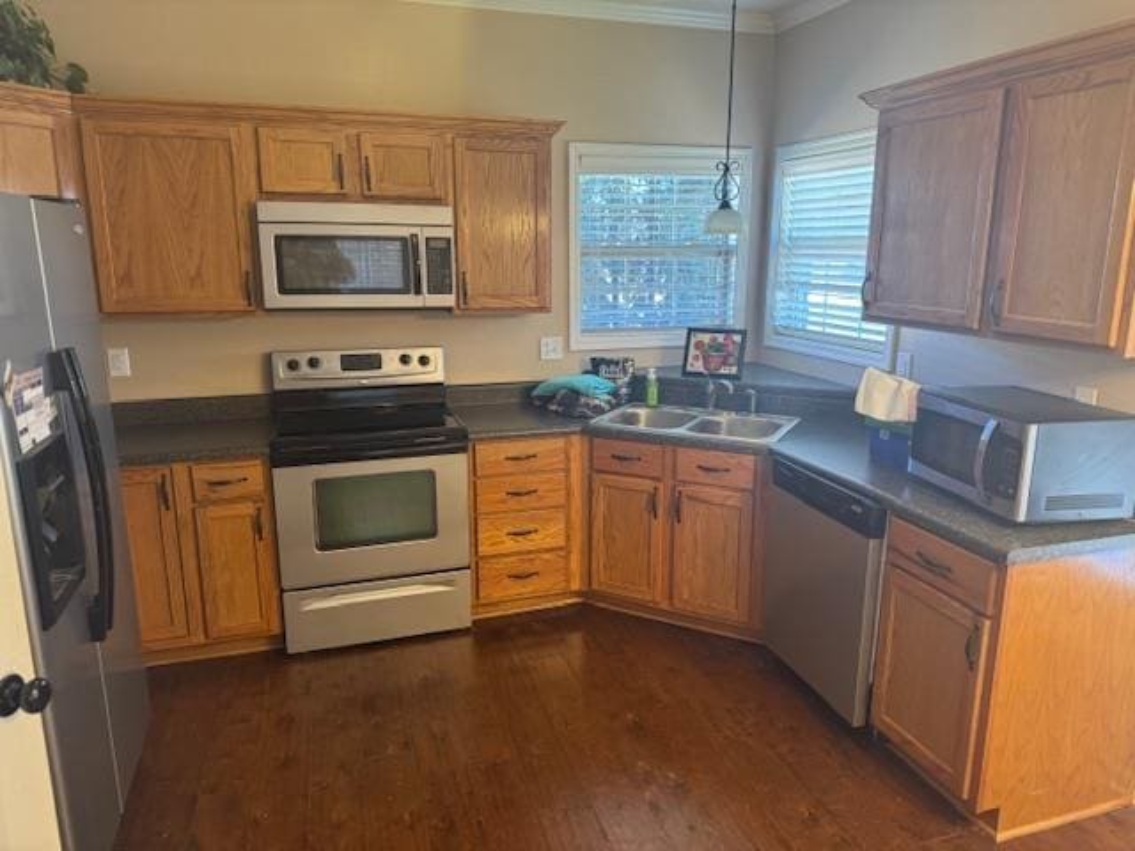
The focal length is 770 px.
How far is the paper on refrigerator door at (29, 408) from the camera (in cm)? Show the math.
Opposite edges: (6, 361), (33, 451)
Physical size ≈ 19.6 cm
Apparent size = √((33 − 6)² + (451 − 361)²) = 94 px
Depth = focal length × physical size ÷ apparent size = 770 × 19.6 ÷ 94 = 160.6 cm
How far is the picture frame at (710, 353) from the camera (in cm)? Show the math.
Opposite edges: (683, 352), (745, 352)
Physical size ≈ 30.9 cm
Apparent size = 745 − 683 = 62 px
Depth = focal length × physical size ÷ apparent size = 770 × 30.9 ÷ 62 = 383.8 cm
